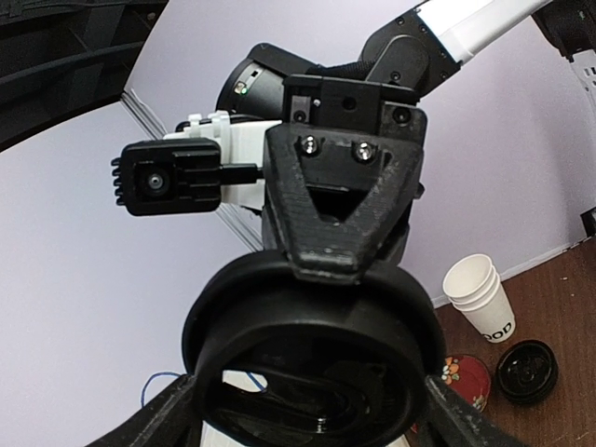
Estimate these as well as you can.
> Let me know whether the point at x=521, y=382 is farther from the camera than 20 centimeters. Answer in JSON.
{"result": true}
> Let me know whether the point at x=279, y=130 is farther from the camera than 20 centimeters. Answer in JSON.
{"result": false}
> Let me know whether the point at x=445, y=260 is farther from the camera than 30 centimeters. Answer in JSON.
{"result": true}
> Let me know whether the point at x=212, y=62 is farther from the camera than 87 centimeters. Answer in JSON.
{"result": false}
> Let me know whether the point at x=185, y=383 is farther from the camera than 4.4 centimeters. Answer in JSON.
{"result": true}
